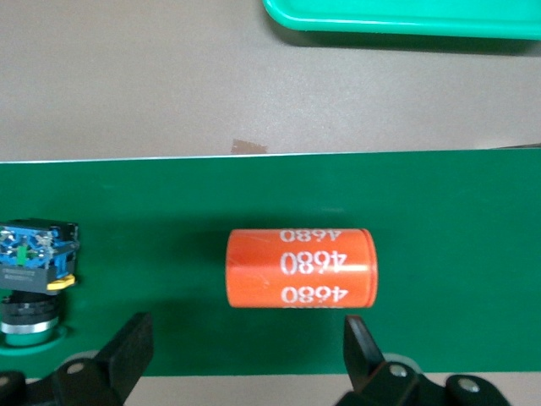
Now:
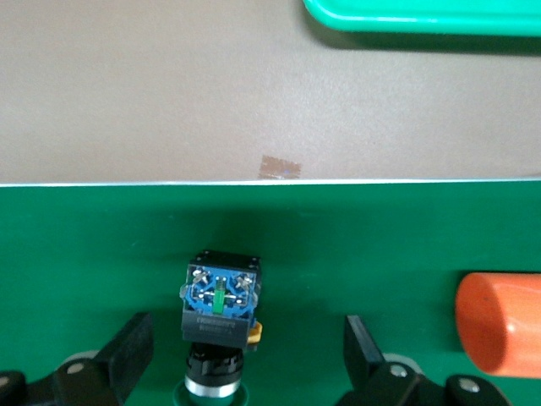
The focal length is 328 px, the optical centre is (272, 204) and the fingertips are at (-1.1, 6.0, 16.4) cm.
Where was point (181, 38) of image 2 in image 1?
[159, 36]
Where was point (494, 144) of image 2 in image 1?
[431, 127]
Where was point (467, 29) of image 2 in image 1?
[400, 29]
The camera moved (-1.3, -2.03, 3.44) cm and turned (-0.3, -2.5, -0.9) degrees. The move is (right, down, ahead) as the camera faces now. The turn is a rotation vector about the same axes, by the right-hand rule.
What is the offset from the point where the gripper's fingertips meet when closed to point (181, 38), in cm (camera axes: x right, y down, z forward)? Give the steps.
In image 1: (159, 36)
Lens distortion: small
With the camera's turn undone = (159, 36) rotated by (0.3, 2.5, 0.9) degrees = (177, 35)
Disparity in x = 177 - 181 = -4 px, too small to triangulate
Depth by eye ≈ 23.3 cm
Right of the camera ≈ -6.6 cm
Down from the camera ≈ -11.9 cm
From the fingertips = (right, down, depth) - fingertips = (-6.6, -11.9, 23.3) - (-1.1, 6.0, 16.4) = (-5.5, -17.9, 6.9) cm
Would closing now pinch that exact spot? no
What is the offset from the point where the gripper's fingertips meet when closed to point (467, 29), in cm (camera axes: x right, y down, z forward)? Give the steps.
In image 1: (400, 29)
Lens distortion: small
With the camera's turn undone = (400, 29) rotated by (0.3, 2.5, 0.9) degrees = (420, 26)
Disparity in x = 420 - 467 = -47 px
Pixels from centre = 420 - 272 = 148 px
Depth = (focal length * move right - pixels from centre * move ahead) / disparity = (328 * (-1.3) - 148 * 3.44) / (-47) = (-426.4 - 509.12) / (-47) = -935.52 / (-47) = 19.9 cm
Right of the camera ≈ 12.0 cm
Down from the camera ≈ -10.8 cm
From the fingertips = (right, down, depth) - fingertips = (12.0, -10.8, 19.9) - (-1.1, 6.0, 16.4) = (13.1, -16.8, 3.5) cm
Would closing now pinch that exact spot? no
